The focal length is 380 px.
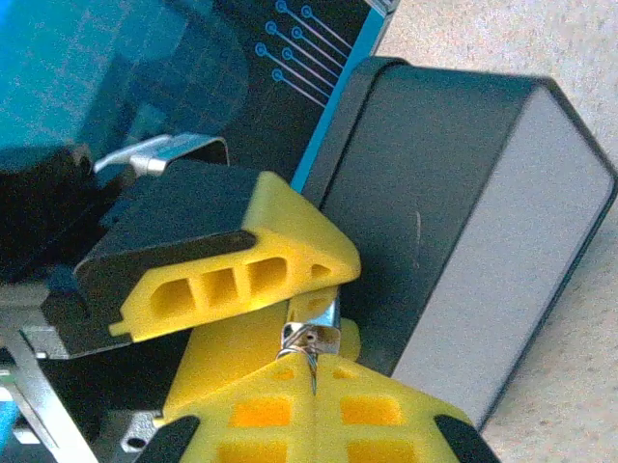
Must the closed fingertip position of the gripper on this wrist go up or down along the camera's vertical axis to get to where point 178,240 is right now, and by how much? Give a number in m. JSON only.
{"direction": "up", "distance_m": 0.033}

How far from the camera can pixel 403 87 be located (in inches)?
5.24

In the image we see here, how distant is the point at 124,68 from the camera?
496 mm

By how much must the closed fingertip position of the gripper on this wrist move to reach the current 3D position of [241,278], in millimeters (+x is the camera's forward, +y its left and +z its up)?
(0, 18, 24)

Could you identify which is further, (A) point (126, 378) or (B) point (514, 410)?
(B) point (514, 410)

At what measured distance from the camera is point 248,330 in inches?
5.05

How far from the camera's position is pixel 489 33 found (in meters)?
0.371

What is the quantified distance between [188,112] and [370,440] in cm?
56.0

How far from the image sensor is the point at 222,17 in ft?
1.762

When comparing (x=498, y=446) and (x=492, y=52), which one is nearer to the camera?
(x=498, y=446)

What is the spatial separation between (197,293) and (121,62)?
520 millimetres

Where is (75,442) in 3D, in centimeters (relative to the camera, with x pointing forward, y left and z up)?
(10.1, 6.4, -5.6)

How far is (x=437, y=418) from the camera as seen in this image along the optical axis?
6.2 cm

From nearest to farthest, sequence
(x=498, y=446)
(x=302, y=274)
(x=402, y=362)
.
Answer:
1. (x=302, y=274)
2. (x=402, y=362)
3. (x=498, y=446)

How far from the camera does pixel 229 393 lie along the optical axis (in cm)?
7.1

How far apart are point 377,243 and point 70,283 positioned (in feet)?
0.297

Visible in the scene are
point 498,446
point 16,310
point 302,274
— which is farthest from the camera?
point 498,446

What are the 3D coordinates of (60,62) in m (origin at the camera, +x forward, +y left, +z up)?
(0.465, 0.311, 0.216)

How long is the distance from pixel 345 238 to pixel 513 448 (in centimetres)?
19.6

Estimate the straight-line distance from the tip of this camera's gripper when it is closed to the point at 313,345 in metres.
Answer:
0.008

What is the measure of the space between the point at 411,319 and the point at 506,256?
0.144 ft

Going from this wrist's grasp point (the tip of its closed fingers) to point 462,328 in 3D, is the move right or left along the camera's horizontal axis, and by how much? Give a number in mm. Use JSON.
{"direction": "right", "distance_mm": 52}

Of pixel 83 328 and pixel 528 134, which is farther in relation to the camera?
pixel 528 134

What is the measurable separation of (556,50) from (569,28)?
1.9cm

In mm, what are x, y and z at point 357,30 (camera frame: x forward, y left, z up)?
(637, -80, 348)

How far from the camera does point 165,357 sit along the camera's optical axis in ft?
0.395

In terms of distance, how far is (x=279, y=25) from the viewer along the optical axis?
57.6 centimetres
